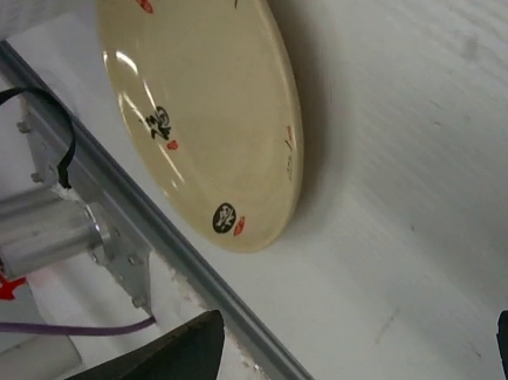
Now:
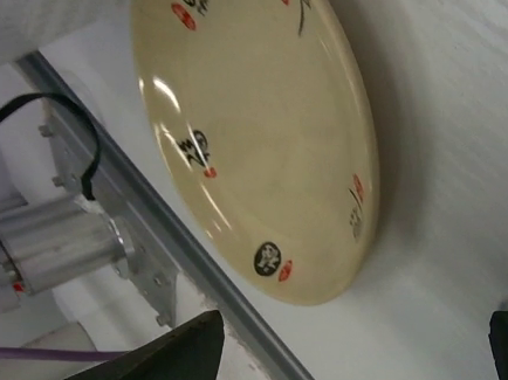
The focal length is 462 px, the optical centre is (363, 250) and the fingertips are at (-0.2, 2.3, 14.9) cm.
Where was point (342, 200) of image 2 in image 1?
[280, 152]
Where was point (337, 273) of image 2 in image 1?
[279, 216]
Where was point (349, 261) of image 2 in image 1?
[288, 203]
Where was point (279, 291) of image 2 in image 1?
[234, 244]
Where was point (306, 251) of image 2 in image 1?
[255, 205]
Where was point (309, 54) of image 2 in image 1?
[244, 22]
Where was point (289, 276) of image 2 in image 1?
[242, 230]
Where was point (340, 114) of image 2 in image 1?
[272, 73]
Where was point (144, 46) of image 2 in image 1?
[108, 29]
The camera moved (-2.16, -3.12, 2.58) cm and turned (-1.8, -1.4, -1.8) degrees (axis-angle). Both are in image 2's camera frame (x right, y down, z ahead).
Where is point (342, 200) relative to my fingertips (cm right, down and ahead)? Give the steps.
Same point in image 1: (280, 152)
Lens distortion: small
With the camera's turn undone = (280, 152) rotated by (1.8, 1.4, 1.8) degrees = (294, 135)
Parallax in y = 135 - 200 = -65 px
Pixels from centre = 135 - 250 = -115 px
Depth = (focal length * move down - pixels from centre * move ahead) / parallax = (462 * (-3.12) - (-115) * 2.58) / (-65) = (-1441.44 - (-296.7)) / (-65) = -1144.74 / (-65) = 17.6 cm
Right of the camera = (x - centre x) * depth / focal length = (342 - 363) * 17.6 / 462 = -0.8 cm
Down from the camera = (y - centre y) * depth / focal length = (200 - 250) * 17.6 / 462 = -1.9 cm
From the fingertips = (right, down, depth) - fingertips = (-0.8, -1.9, 17.6) - (-0.2, 2.3, 14.9) = (-0.6, -4.2, 2.7) cm
Would closing now pinch that exact spot? no
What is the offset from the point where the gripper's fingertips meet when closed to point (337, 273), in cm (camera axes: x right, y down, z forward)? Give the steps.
Same point in image 1: (279, 216)
Lens distortion: small
With the camera's turn undone = (279, 216) rotated by (1.8, 1.4, 1.8) degrees = (292, 199)
Parallax in y = 199 - 273 = -74 px
Pixels from centre = 199 - 250 = -51 px
Depth = (focal length * move down - pixels from centre * move ahead) / parallax = (462 * (-3.12) - (-51) * 2.58) / (-74) = (-1441.44 - (-131.58)) / (-74) = -1309.86 / (-74) = 17.7 cm
Right of the camera = (x - centre x) * depth / focal length = (337 - 363) * 17.7 / 462 = -1.0 cm
Down from the camera = (y - centre y) * depth / focal length = (273 - 250) * 17.7 / 462 = 0.9 cm
From the fingertips = (right, down, depth) - fingertips = (-1.0, 0.9, 17.7) - (-0.2, 2.3, 14.9) = (-0.8, -1.4, 2.8) cm
Would closing now pinch that exact spot? no
